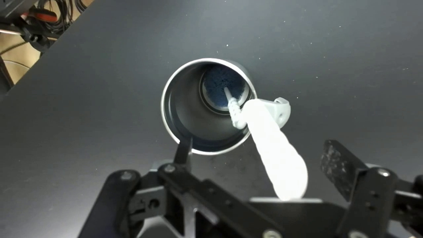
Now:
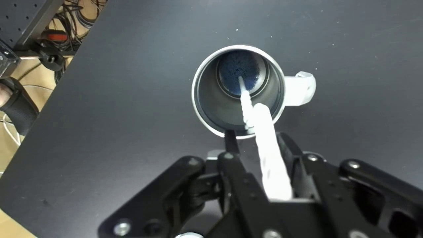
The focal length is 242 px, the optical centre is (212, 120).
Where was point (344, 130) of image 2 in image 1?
[316, 162]
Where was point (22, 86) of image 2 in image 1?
[3, 60]
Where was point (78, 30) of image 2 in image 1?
[74, 16]
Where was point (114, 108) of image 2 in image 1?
[89, 100]
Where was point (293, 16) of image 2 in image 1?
[283, 42]
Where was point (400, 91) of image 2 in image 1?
[372, 133]
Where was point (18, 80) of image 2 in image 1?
[0, 54]
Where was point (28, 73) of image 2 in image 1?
[12, 49]
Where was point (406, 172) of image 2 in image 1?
hidden
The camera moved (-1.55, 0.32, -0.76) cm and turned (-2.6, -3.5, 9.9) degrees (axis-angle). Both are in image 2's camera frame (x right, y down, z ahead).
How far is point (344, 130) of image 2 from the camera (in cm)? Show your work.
Same point in image 1: (316, 162)
Lens distortion: small
Without the rotation = (316, 162) rotated by (2.6, 3.5, -9.9) degrees = (338, 132)
Parallax in x = 338 - 344 = -6 px, too small to triangulate
Depth by eye ≈ 44.4 cm
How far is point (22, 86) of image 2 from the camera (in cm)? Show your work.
Same point in image 1: (3, 60)
Lens distortion: small
Without the rotation = (3, 60) rotated by (2.6, 3.5, -9.9) degrees = (18, 86)
Parallax in x = 18 - 22 = -4 px, too small to triangulate
Depth by eye ≈ 135.6 cm
